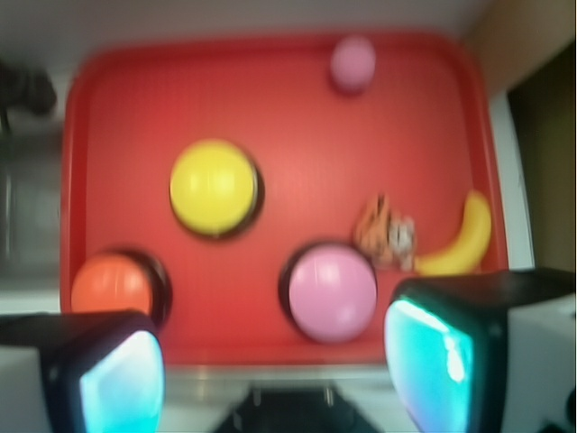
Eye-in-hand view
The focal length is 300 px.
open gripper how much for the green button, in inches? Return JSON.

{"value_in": null}

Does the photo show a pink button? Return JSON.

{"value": true}

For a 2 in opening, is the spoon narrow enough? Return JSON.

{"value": null}

